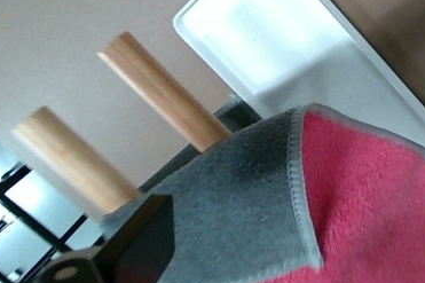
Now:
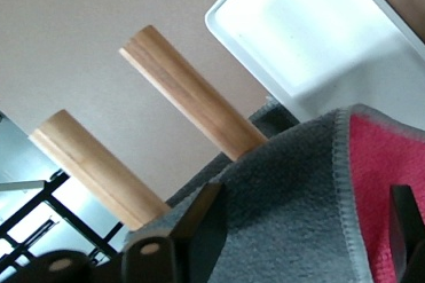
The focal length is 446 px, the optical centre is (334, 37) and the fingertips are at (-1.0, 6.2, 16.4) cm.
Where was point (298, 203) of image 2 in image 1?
[255, 191]
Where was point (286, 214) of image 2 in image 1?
[245, 201]
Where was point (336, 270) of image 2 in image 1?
[288, 246]
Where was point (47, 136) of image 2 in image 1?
[31, 130]
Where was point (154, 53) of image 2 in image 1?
[130, 56]
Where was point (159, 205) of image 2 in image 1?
[132, 191]
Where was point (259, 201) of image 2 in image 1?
[220, 189]
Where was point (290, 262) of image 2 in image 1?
[248, 241]
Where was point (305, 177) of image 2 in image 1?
[263, 166]
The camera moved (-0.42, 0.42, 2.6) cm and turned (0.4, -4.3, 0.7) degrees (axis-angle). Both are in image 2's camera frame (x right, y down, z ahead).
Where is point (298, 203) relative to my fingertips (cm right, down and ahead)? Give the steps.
Same point in image 1: (255, 191)
Lens distortion: small
Without the rotation = (255, 191) rotated by (-0.4, 4.3, -0.7) degrees = (291, 194)
Parallax in y = 194 − 203 = -9 px, too small to triangulate
Depth by eye ≈ 14.4 cm
Right of the camera = (x − centre x) × depth / focal length = (298 − 334) × 14.4 / 446 = -1.2 cm
Down from the camera = (y − centre y) × depth / focal length = (203 − 37) × 14.4 / 446 = 5.4 cm
Offset = (right, down, depth) − fingertips = (-1.2, 5.4, 14.4) − (-1.0, 6.2, 16.4) = (-0.2, -0.8, -2.0) cm
Would the fingertips close on that exact spot? yes
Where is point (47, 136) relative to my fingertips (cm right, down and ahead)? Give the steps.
Same point in image 1: (31, 130)
Lens distortion: small
Without the rotation = (31, 130) rotated by (-0.4, 4.3, -0.7) degrees = (78, 132)
Parallax in x = 78 − 47 = 31 px
Pixels from centre = 78 − 334 = -256 px
Depth = (focal length × move right − pixels from centre × move ahead) / parallax = (446 × (-0.42) − (-256) × 2.6) / 31 = (-187.32 − (-665.6)) / 31 = 478.28 / 31 = 15.4 cm
Right of the camera = (x − centre x) × depth / focal length = (47 − 334) × 15.4 / 446 = -9.9 cm
Down from the camera = (y − centre y) × depth / focal length = (136 − 37) × 15.4 / 446 = 3.4 cm
Offset = (right, down, depth) − fingertips = (-9.9, 3.4, 15.4) − (-1.0, 6.2, 16.4) = (-8.9, -2.8, -1.0) cm
Would the fingertips close on that exact spot? no
